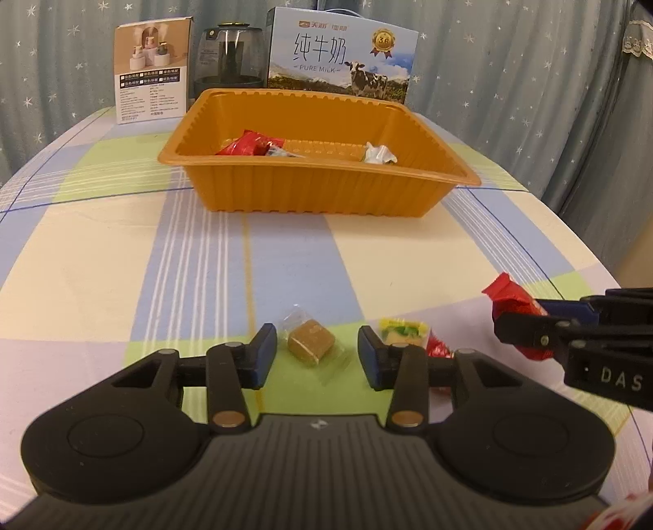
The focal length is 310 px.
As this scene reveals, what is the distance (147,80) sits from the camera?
38.9 centimetres

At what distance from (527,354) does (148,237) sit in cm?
28.4

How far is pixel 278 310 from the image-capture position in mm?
190

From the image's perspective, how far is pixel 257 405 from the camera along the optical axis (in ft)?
0.463

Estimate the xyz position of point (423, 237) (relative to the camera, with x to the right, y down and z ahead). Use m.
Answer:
(0.098, -0.019, 0.273)

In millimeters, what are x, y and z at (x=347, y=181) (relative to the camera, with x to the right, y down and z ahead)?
(24, -61, 238)

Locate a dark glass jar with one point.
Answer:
[229, 53]

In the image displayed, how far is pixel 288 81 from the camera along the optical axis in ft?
1.533

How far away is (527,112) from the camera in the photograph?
0.829 m

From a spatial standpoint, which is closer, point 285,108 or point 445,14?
point 285,108

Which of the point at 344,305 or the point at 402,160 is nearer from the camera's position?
the point at 344,305

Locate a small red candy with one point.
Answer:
[439, 349]

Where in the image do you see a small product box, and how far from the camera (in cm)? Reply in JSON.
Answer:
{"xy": [153, 69], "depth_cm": 38.2}

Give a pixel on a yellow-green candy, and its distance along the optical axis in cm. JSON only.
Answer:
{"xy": [402, 330], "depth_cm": 17.7}

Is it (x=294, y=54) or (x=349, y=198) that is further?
(x=294, y=54)

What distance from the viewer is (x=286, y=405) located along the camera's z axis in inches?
5.65

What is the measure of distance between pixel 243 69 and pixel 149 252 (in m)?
0.378

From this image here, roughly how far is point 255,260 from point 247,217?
54 millimetres

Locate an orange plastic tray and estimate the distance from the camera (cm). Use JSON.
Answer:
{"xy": [318, 192], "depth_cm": 24.8}

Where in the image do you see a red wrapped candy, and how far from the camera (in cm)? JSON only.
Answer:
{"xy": [510, 304], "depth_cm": 15.1}

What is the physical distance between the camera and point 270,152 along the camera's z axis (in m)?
0.299

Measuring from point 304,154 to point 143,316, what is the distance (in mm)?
270

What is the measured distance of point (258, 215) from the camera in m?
0.261
